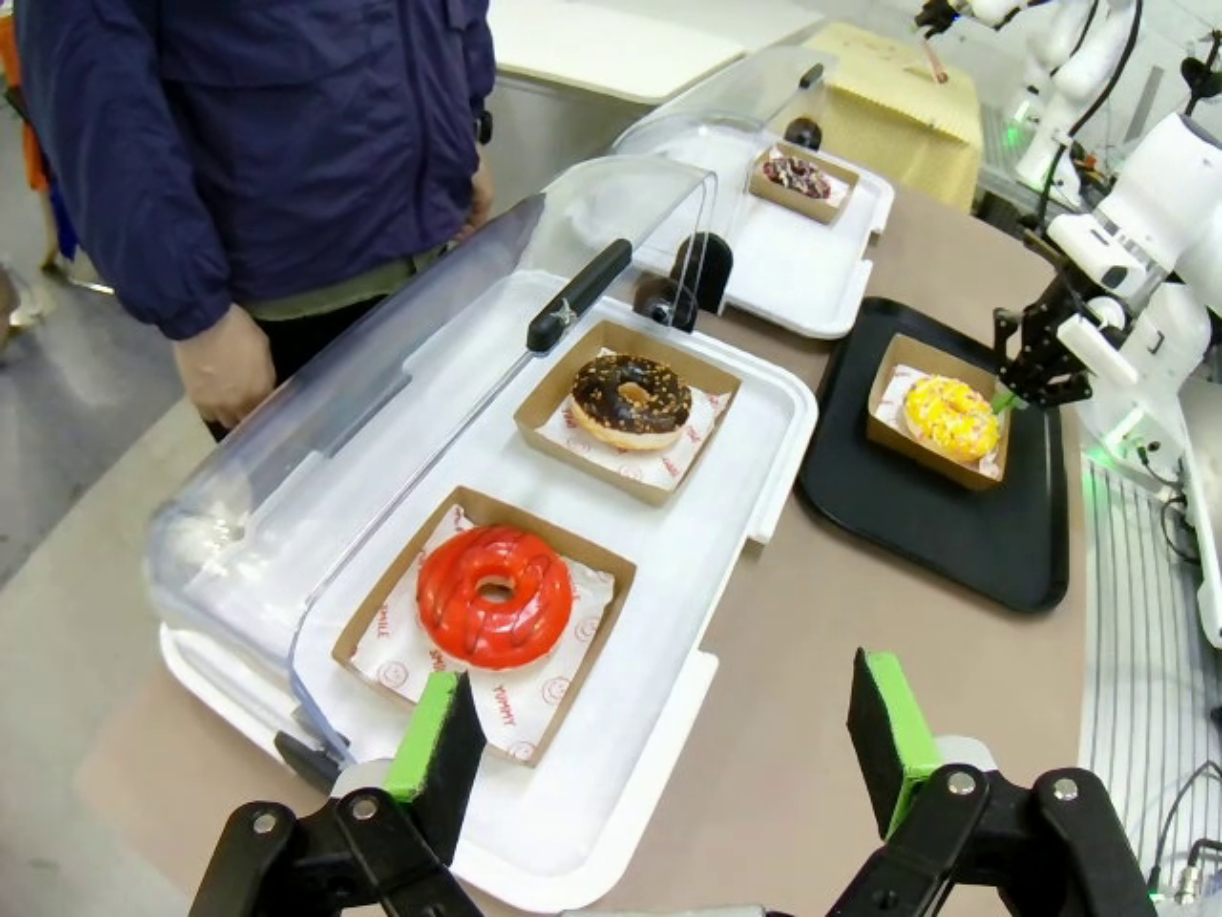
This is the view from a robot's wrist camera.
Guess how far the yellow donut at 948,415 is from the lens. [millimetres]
557 mm.

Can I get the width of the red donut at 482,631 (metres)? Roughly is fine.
0.09 m.

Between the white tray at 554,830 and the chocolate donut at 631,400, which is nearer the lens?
The white tray.

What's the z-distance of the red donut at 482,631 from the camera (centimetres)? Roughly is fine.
38 cm.

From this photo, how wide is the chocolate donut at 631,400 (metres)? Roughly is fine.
0.09 m.

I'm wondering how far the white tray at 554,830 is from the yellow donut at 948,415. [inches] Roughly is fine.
18 in.

